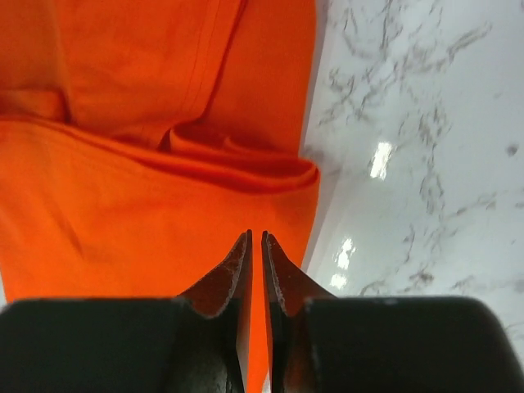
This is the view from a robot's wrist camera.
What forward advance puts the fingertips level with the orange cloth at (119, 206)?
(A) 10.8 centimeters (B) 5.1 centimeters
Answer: (B) 5.1 centimeters
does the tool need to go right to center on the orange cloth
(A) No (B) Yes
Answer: (A) No
